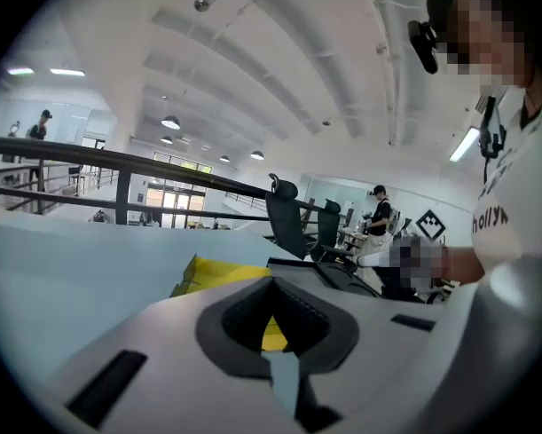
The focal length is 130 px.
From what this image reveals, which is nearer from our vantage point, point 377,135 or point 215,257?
point 215,257

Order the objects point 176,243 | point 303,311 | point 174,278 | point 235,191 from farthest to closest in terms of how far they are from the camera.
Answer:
point 235,191 → point 176,243 → point 174,278 → point 303,311

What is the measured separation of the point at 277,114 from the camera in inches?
148.86

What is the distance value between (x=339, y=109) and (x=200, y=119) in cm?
466.8

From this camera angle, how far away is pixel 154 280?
0.227 m

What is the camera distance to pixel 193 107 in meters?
3.376

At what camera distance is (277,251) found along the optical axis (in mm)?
589

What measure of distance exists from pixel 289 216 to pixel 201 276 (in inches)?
28.95

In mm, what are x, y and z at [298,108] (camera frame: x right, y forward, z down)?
(801, 3241, -3182)

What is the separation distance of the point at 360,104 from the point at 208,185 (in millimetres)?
3771

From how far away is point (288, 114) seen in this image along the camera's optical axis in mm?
3741

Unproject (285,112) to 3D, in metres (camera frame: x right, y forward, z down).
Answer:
(0.449, 3.630, -3.369)

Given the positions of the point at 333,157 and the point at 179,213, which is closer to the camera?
the point at 179,213

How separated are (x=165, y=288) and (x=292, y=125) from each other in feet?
17.818

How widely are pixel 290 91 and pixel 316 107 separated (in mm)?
853

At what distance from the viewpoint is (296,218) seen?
1048 mm

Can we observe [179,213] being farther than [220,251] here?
Yes

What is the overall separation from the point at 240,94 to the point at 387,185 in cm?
496.5

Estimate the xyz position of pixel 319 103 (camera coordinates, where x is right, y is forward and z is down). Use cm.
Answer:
(129.2, 278.7, -302.1)

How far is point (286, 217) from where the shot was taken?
0.902 meters

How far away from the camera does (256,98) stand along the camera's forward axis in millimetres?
3113

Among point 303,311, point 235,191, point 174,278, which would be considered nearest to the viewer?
point 303,311

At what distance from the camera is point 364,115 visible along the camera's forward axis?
2.533 m
